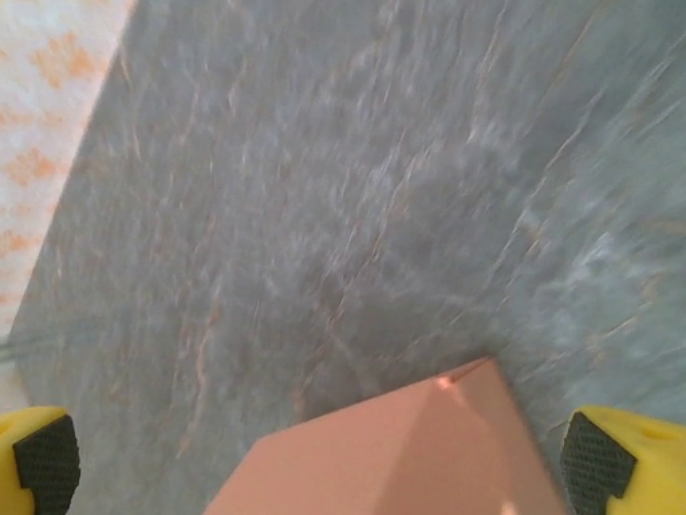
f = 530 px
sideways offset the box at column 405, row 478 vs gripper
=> Maybe 3 centimeters to the right.
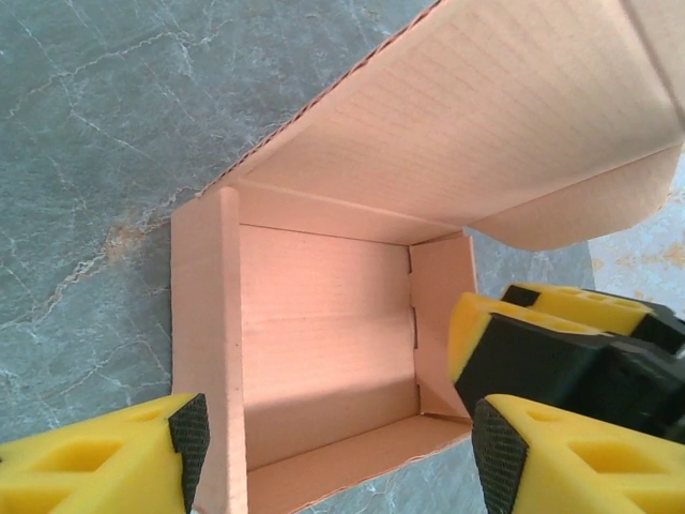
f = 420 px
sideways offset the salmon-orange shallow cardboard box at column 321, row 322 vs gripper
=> Maybe 1 centimeter to the left.
